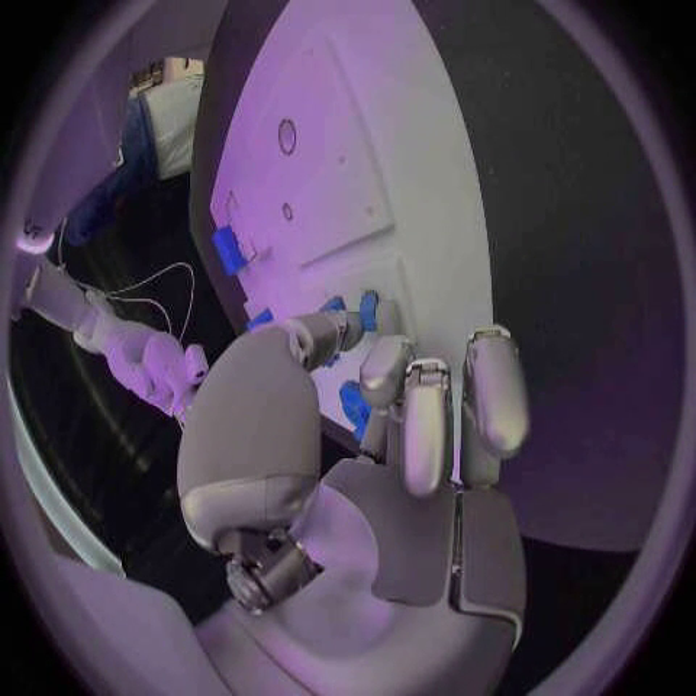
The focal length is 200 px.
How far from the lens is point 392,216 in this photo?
0.10 m

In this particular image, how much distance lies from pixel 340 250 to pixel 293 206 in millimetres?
50

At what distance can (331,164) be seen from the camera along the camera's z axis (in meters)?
0.10

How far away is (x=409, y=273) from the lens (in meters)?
0.12

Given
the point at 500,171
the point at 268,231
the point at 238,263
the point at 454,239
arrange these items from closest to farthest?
1. the point at 500,171
2. the point at 454,239
3. the point at 268,231
4. the point at 238,263

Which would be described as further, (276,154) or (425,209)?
(276,154)

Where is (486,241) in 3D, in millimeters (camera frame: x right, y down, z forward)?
(68, -43, 81)

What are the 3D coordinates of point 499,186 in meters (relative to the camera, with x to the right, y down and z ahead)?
(0.070, -0.061, 0.065)

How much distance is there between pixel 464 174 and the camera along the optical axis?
0.07 meters

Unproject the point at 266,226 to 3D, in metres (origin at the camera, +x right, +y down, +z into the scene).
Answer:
(-0.088, -0.100, 0.176)

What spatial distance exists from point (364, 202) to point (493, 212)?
0.234ft

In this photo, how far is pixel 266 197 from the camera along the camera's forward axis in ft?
0.51

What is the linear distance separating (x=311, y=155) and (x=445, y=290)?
0.11m

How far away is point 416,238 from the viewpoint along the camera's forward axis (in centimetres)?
10.3

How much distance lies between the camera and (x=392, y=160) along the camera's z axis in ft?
0.29

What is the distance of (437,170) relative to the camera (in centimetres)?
7.8

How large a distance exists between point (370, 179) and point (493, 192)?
0.215 feet

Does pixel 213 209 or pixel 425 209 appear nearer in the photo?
pixel 425 209

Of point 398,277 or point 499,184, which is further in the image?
point 398,277

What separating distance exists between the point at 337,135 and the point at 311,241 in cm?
7.1

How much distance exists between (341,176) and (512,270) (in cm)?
10.7

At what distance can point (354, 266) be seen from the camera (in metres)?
0.14

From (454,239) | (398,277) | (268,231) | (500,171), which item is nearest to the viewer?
(500,171)
